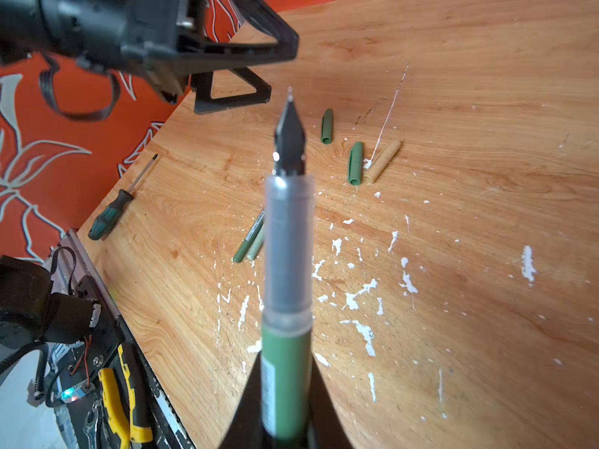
measured distance the surface at (240, 366) to the surface at (492, 180): 12 inches.
depth of the surface at (240, 366): 11 inches.
lens-to-surface at (352, 362) distance: 9 inches.
nearest pick (the surface at (43, 42), the surface at (492, 180)): The surface at (43, 42).
true distance the surface at (538, 143) to the surface at (43, 42): 18 inches.
the surface at (538, 143) camera range: 10 inches.
estimated depth of the surface at (119, 173): 25 inches.
